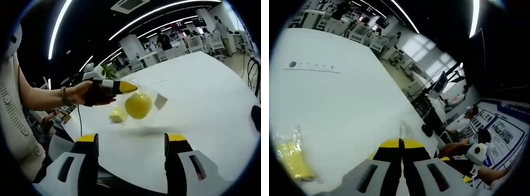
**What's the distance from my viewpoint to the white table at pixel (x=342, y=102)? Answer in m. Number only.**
0.239

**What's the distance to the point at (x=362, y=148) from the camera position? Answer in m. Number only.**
0.192

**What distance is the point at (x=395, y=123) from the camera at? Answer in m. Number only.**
0.372

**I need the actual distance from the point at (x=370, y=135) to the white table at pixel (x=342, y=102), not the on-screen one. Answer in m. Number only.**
0.143

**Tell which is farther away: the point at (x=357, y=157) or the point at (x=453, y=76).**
point at (x=453, y=76)

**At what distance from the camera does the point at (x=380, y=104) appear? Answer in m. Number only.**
0.384

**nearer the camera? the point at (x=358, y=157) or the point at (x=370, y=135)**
point at (x=358, y=157)

